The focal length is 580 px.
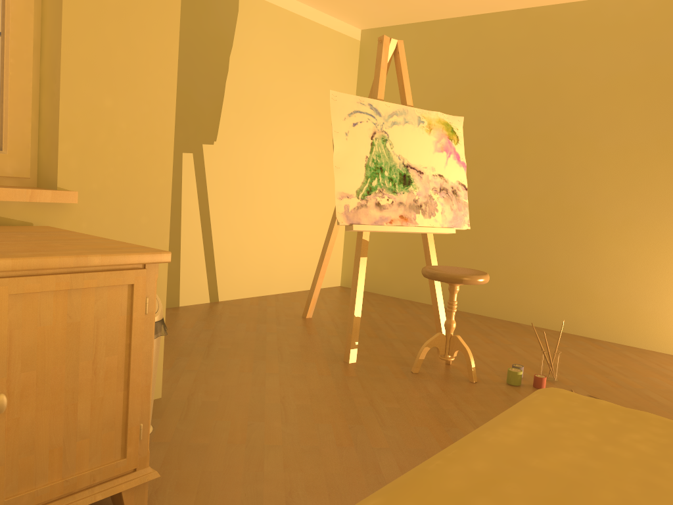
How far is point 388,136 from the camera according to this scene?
10.9 ft

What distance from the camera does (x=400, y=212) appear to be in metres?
3.33

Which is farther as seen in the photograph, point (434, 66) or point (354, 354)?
point (434, 66)

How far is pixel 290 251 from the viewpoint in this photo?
5.01m

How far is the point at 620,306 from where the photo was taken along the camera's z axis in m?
4.09

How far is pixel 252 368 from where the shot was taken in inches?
114

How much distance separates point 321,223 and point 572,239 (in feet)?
6.99

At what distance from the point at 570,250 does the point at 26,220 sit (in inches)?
143

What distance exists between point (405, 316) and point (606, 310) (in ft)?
4.69

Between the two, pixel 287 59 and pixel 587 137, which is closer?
pixel 587 137

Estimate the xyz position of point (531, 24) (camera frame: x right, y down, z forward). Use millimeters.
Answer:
(1475, -1728, 4410)

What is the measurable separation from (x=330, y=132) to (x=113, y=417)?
4.07m

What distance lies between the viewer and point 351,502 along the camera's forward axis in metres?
1.73

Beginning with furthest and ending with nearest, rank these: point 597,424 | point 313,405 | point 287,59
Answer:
point 287,59
point 313,405
point 597,424

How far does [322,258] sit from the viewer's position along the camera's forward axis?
13.0 ft

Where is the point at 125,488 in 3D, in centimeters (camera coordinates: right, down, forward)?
(-55, 61, 151)

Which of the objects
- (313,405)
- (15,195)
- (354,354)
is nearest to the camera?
(15,195)

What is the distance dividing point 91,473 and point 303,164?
3.80m

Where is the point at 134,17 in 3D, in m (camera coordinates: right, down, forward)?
(-0.73, -0.85, 2.12)

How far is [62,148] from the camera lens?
6.47 ft

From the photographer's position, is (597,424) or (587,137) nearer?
(597,424)

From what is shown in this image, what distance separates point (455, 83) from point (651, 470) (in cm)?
413

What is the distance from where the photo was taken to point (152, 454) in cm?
192
